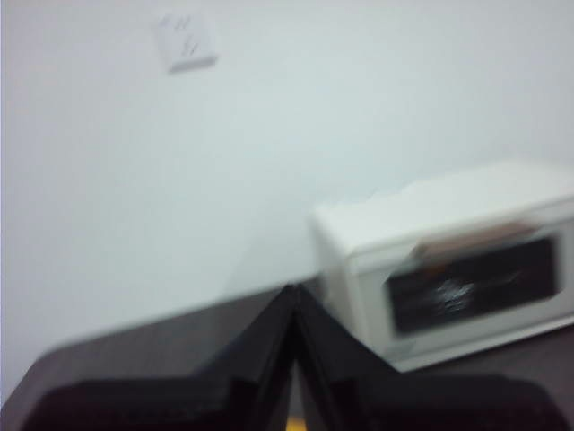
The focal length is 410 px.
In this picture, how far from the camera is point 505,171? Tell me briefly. 0.590 m, roughly.
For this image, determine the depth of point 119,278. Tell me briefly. 0.786 m.
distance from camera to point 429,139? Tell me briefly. Approximately 0.844 m.
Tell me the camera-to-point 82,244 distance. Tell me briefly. Close to 0.759 m.
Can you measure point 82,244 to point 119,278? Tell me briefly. Around 0.092 m.
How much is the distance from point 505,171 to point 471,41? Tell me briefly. Close to 0.354 m.
